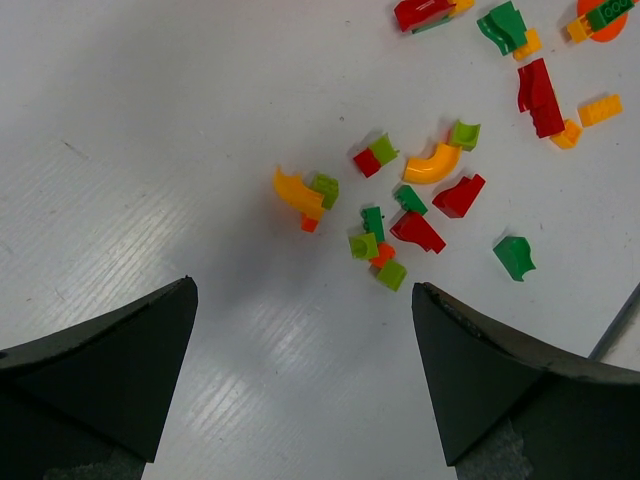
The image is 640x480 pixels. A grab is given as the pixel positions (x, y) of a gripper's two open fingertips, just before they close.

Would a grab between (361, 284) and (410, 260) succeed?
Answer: Yes

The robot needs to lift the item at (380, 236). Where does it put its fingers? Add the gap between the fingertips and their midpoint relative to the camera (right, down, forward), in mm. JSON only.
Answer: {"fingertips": [[346, 206], [395, 297]], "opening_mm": 71, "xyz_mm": [36, 7, 264]}

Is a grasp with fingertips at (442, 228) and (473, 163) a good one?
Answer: Yes

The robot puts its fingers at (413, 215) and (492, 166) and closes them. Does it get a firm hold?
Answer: No

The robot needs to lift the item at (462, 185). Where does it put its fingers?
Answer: [[444, 224], [470, 167]]

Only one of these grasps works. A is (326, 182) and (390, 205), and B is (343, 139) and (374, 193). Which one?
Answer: B

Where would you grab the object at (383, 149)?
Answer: [[354, 134], [386, 182]]

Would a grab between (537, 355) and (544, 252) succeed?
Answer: No

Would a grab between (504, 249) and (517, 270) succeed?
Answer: No

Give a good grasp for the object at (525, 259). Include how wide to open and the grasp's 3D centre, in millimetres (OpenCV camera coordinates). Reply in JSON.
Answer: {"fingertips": [[496, 273], [530, 242]], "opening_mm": 39, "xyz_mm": [147, 12, 294]}

